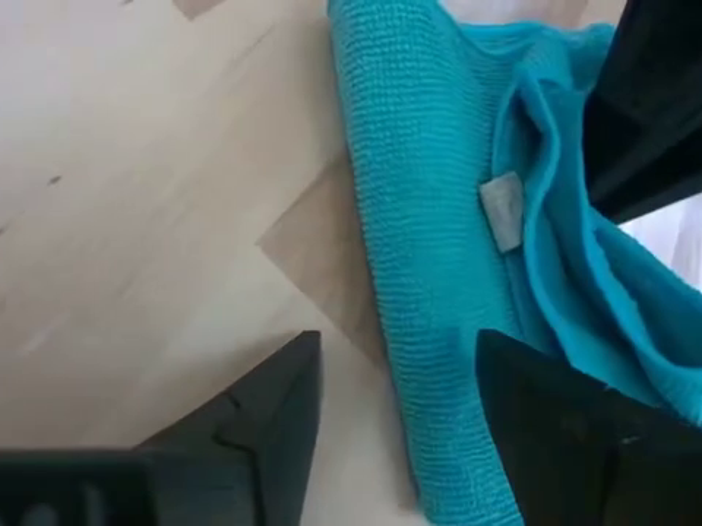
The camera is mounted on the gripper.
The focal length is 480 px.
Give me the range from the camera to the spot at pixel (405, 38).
That's 11.2 centimetres.
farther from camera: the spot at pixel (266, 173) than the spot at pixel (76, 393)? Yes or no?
Yes.
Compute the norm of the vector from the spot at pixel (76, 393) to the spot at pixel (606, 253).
Approximately 13.4 centimetres.
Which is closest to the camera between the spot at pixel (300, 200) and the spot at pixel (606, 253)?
That's the spot at pixel (300, 200).
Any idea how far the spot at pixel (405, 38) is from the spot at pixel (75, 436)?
The distance is about 10.6 centimetres.
